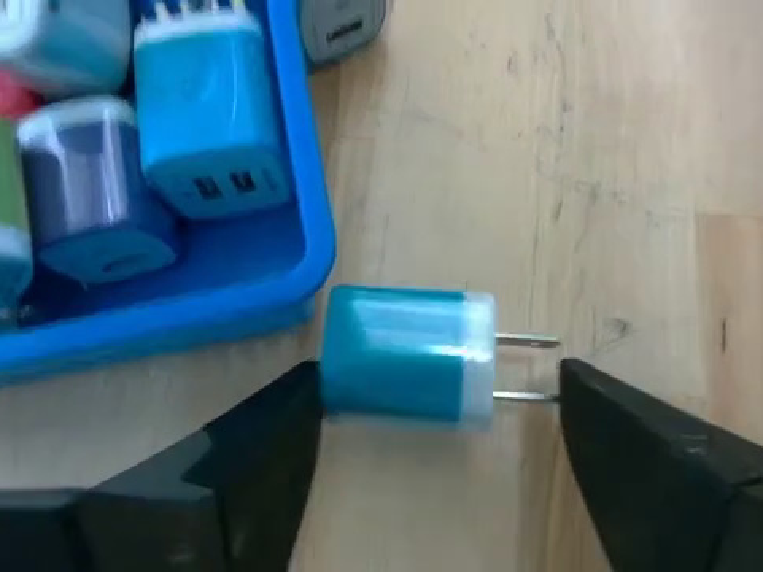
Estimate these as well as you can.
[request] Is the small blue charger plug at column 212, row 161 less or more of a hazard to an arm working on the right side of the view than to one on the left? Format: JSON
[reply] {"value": "less"}
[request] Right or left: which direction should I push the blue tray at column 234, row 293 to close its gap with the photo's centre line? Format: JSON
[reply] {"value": "right"}
